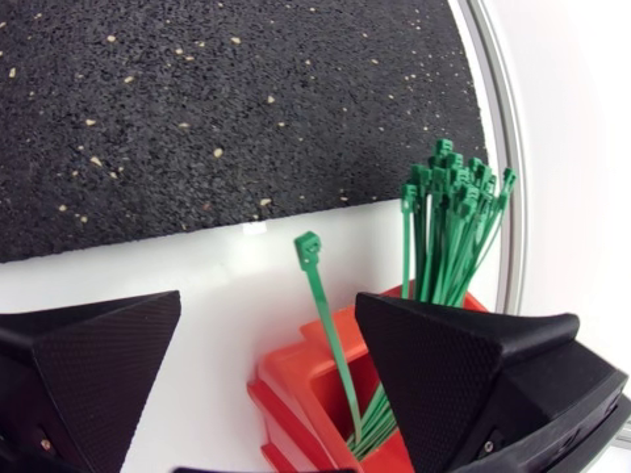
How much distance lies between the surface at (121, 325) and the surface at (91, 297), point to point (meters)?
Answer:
approx. 0.096 m
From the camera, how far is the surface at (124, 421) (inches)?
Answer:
approx. 2.3 in
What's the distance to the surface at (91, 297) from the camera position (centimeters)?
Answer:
approx. 12.4 cm
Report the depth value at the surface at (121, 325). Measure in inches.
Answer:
approx. 2.4 in
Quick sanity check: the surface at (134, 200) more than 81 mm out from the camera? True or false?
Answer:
true
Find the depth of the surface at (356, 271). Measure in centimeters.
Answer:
approx. 22.5 cm
